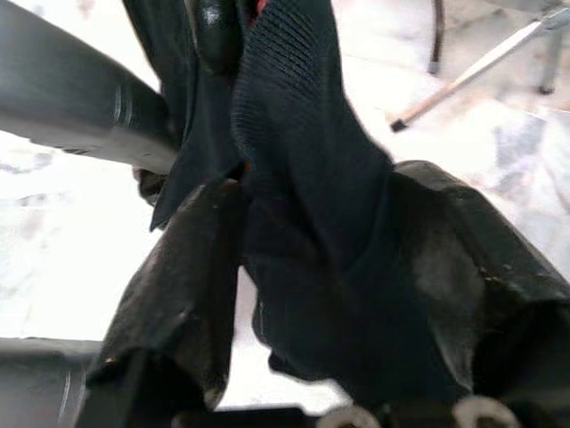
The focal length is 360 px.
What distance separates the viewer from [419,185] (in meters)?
0.077

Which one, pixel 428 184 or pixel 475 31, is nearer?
pixel 428 184

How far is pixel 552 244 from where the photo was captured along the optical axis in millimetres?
875

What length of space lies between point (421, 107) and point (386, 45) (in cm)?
26.0

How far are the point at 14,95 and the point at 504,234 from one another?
0.324 metres

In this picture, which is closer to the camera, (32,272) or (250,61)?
(250,61)

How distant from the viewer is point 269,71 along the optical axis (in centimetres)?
6.9

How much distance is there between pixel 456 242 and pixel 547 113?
1.170 metres

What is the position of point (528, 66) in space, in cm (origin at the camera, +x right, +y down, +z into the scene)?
(69.5, -40.2, 101.4)

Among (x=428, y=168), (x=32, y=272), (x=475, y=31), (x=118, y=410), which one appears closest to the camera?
(x=118, y=410)

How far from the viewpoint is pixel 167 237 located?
66 millimetres

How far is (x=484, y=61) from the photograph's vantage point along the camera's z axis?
76.3 cm

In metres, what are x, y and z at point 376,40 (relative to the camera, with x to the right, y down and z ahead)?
(0.264, -0.481, 1.028)

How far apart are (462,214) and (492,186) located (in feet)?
3.227

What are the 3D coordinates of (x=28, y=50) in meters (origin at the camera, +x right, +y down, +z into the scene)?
(-0.188, -0.116, 0.263)

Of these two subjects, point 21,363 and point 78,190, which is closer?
point 21,363

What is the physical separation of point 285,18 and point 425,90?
1038mm

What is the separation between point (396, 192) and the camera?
0.084 metres

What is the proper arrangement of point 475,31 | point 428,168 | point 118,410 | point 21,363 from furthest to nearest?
point 475,31 → point 21,363 → point 428,168 → point 118,410

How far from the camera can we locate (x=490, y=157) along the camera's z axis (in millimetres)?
934

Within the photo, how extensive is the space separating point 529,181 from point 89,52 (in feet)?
3.308

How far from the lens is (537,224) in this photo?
34.95 inches

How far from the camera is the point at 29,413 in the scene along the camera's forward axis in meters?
0.234
